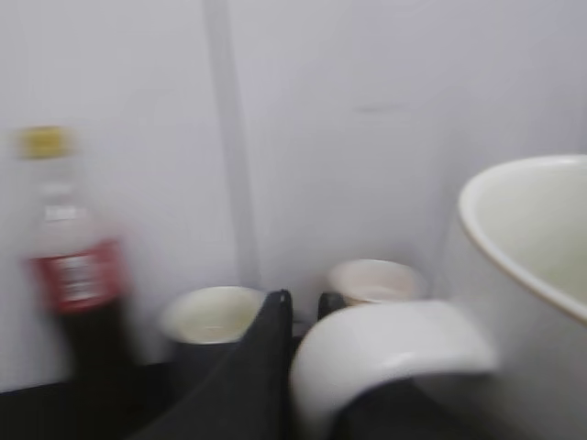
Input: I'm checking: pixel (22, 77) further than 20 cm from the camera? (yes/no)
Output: Yes
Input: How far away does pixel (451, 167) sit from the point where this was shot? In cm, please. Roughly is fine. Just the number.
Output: 44
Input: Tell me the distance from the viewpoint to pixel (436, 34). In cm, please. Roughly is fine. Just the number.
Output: 41
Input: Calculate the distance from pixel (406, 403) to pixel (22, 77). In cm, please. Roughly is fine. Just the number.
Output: 39
